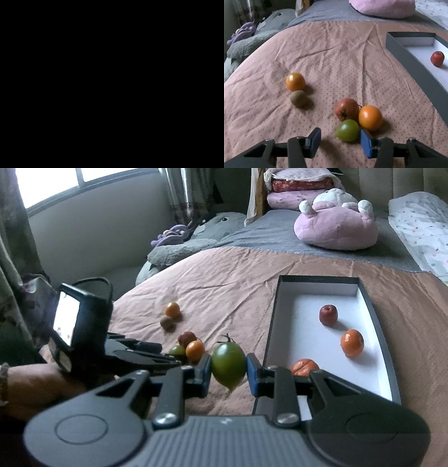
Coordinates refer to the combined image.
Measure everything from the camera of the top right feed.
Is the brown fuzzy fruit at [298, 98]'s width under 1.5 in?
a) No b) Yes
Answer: b
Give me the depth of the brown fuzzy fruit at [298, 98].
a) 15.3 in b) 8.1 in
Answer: b
